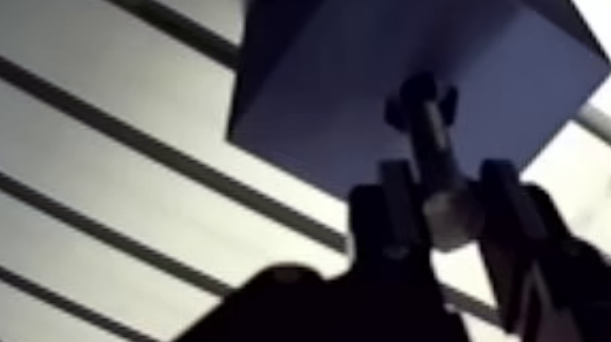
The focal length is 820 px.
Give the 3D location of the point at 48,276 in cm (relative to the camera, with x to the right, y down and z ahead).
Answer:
(-11.2, 4.7, 34.4)

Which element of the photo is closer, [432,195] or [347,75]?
[432,195]

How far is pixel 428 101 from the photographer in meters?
0.20

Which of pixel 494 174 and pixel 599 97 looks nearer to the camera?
pixel 494 174

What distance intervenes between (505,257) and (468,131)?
0.217 ft

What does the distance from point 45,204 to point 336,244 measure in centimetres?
12.0

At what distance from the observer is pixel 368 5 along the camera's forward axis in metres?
0.19

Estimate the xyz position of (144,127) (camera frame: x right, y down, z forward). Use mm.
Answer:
(-59, -16, 297)

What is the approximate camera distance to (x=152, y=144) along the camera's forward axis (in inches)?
12.04

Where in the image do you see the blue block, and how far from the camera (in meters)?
[404,24], 0.194 meters

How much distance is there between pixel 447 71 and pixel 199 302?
0.19 meters

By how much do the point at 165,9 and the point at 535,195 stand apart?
161 millimetres

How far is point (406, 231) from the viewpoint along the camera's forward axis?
14.6 cm

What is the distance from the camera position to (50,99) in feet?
0.96

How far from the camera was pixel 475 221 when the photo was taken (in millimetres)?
167

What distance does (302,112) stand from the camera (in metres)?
0.21

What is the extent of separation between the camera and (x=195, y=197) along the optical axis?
31.7 centimetres

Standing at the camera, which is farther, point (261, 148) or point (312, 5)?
point (261, 148)
